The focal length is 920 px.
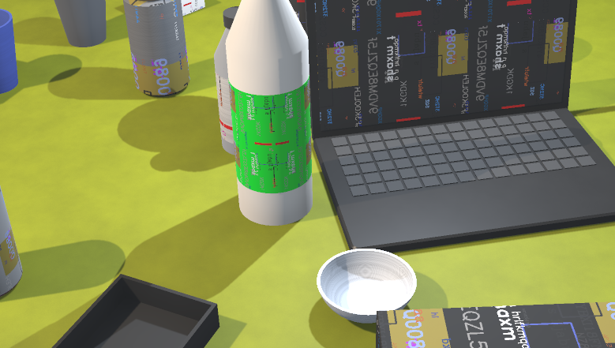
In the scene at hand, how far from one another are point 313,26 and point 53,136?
336 millimetres

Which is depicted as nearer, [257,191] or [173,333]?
[173,333]

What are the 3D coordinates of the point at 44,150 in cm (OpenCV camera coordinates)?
(-29.9, -2.7, 104.2)

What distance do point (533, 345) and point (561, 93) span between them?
1.487 feet

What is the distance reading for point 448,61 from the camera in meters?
1.012

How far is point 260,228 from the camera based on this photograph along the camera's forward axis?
0.914 metres

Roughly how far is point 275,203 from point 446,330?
26.4cm

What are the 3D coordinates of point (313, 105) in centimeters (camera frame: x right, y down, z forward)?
(0.7, -7.5, 100.7)

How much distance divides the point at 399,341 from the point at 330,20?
40.3 centimetres

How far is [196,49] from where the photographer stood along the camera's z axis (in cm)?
123.8

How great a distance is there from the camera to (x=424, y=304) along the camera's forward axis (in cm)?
81.9

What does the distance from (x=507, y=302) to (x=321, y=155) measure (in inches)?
10.88

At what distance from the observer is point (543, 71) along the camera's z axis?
1039 mm

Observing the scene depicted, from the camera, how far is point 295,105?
84.8cm

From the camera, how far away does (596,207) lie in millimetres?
909

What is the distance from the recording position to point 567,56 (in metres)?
1.036

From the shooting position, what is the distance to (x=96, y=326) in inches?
31.40

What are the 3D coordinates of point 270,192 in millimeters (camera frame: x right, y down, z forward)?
(-36, 18, 894)

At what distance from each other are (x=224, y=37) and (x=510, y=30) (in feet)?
1.029
